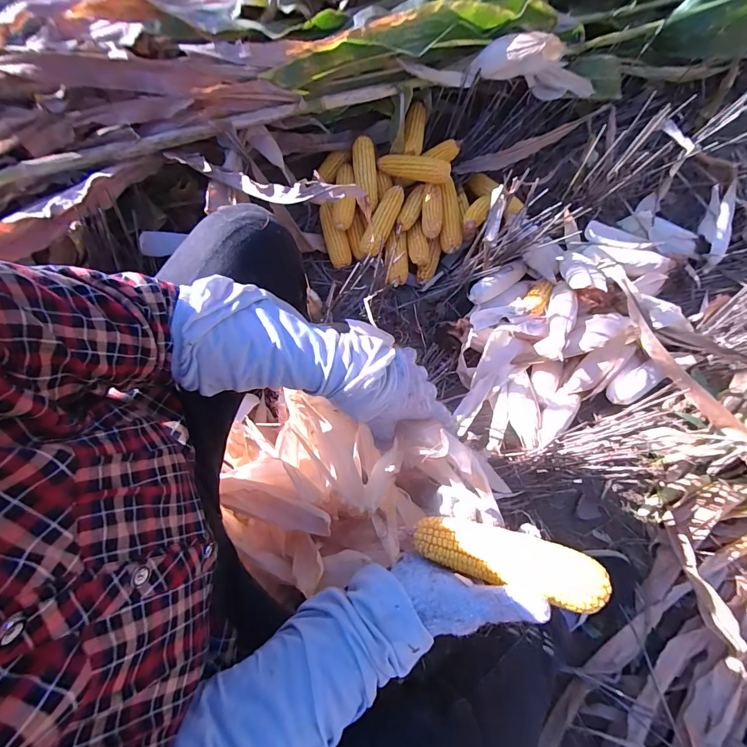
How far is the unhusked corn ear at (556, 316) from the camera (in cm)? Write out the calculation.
Opposite edges: (567, 285), (543, 358)
True size ≈ 16.7 cm
Apparent size = √((567 - 543)² + (358 - 285)²) = 77 px
Focal length ≈ 380 px
Depth = focal length · true size / apparent size = 380 · 16.7 / 77 = 82.4 cm
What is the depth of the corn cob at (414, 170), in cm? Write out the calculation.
Opposite edges: (377, 163), (450, 172)
True size ≈ 16.6 cm
Apparent size = √((450 - 377)² + (172 - 163)²) = 74 px
Depth = focal length · true size / apparent size = 380 · 16.6 / 74 = 85.2 cm
